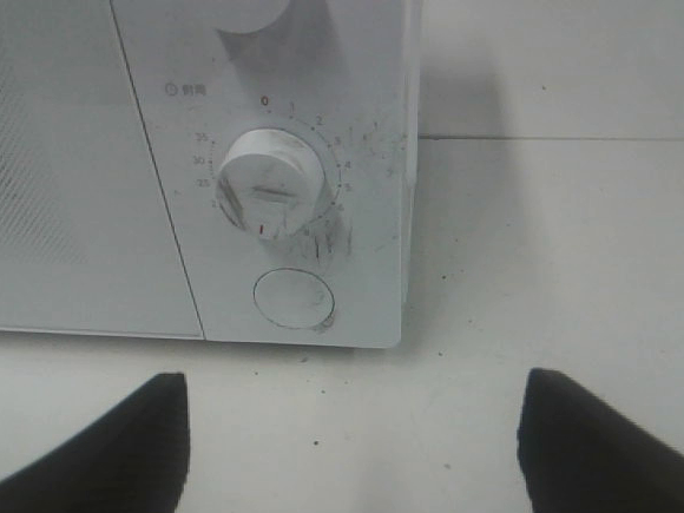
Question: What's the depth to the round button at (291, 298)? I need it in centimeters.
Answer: 25.8

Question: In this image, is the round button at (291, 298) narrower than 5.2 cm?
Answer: Yes

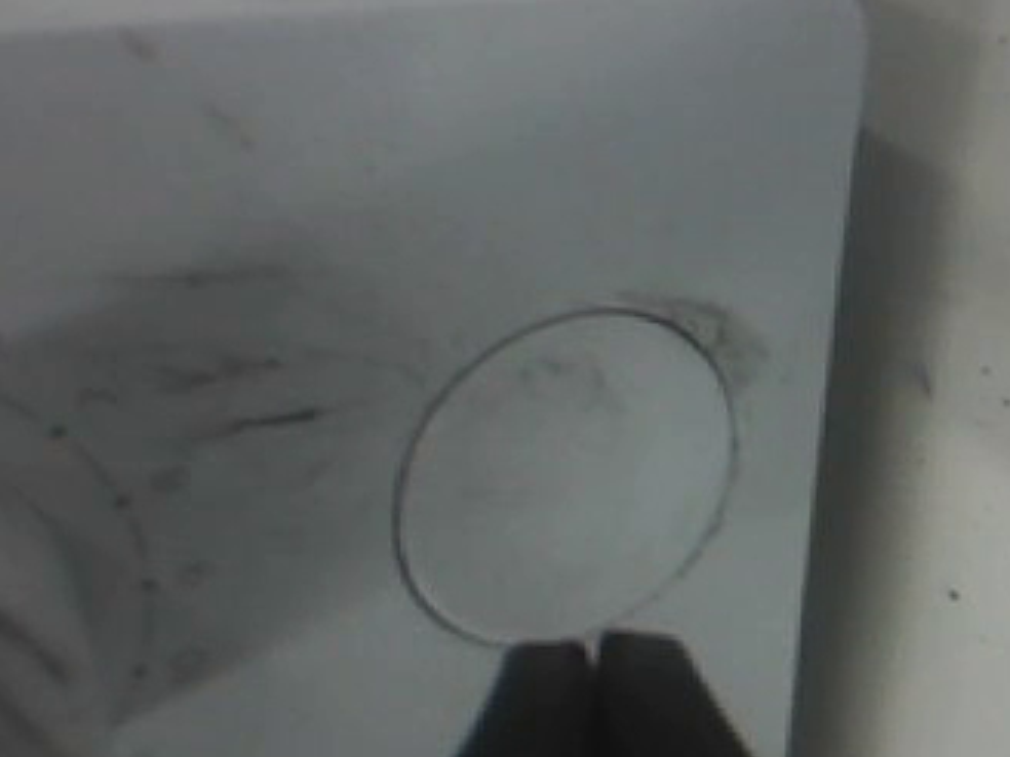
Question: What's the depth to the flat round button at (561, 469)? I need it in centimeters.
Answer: 14.1

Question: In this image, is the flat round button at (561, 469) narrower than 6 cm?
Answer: Yes

